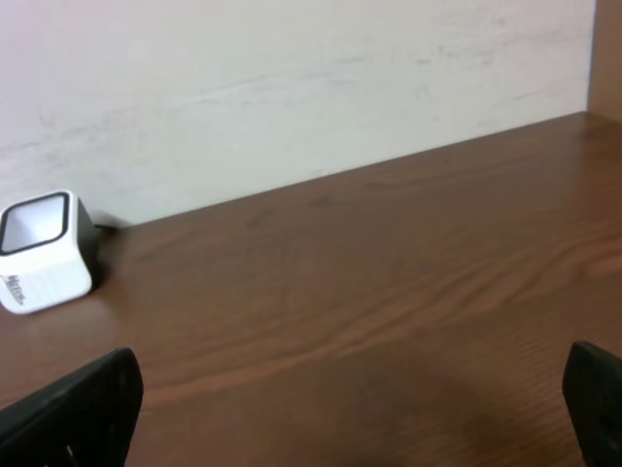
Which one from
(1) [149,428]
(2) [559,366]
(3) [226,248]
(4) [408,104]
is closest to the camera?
(2) [559,366]

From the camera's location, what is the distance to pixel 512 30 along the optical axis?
579 mm

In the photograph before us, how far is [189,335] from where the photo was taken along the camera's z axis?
0.388 meters

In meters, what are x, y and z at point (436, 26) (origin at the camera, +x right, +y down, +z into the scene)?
(0.171, -0.283, 0.559)

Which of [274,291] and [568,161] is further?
[568,161]

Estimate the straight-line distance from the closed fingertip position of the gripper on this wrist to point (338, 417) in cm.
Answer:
20.8

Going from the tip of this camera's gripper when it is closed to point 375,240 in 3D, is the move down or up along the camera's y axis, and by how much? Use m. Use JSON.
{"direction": "up", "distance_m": 0.027}

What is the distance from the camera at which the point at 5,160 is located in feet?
1.791

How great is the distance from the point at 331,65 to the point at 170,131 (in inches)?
9.01

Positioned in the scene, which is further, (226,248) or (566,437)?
(226,248)

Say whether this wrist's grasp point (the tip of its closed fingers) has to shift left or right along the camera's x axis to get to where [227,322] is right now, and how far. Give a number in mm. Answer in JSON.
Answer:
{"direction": "left", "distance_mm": 83}

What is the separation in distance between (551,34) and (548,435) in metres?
0.586

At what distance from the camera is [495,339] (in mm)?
307

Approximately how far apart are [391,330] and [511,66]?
482 millimetres

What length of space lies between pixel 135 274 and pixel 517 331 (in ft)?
1.344

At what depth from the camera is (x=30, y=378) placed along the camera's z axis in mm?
386

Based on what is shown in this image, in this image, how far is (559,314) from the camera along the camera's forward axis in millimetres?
313

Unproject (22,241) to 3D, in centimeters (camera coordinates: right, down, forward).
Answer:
(-31.4, 0.9, 48.4)

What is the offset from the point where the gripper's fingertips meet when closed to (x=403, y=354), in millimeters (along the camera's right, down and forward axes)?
(63, 58, 220)

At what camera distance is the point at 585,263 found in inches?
13.96

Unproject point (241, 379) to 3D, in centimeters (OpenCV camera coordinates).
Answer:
(-5.3, 11.3, 33.0)

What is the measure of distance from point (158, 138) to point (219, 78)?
0.112 meters

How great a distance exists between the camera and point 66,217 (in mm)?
489

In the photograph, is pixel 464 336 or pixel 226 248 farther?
pixel 226 248

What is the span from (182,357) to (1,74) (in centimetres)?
39.7

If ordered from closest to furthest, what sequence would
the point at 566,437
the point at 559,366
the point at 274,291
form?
the point at 566,437
the point at 559,366
the point at 274,291

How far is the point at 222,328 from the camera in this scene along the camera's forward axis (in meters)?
0.387
